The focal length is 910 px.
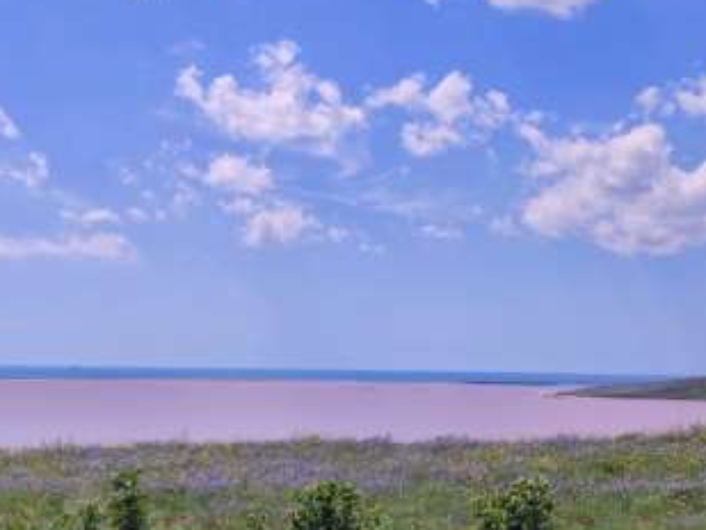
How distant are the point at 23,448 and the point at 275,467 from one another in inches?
348

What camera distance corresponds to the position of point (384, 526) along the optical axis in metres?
12.3

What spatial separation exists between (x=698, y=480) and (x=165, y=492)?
1010 centimetres

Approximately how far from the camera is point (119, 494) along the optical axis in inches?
473

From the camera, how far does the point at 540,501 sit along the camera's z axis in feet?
34.6

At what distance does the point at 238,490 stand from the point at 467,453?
8.23 meters

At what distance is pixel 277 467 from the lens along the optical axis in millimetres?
20607

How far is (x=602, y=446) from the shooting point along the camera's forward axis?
2408 cm

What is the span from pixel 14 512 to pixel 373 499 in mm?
5900

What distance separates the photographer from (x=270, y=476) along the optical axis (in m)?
18.9

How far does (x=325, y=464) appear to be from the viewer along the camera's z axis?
21159 mm

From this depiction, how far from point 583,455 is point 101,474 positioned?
37.2ft

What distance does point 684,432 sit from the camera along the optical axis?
2688 cm

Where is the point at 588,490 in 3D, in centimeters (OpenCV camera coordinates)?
(430, 413, 1648)

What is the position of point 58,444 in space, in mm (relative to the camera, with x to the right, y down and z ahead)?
(-8466, 5192, 26083)

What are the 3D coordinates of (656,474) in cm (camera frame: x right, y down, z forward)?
(635, 439, 1883)

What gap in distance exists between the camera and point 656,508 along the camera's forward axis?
14.5 metres
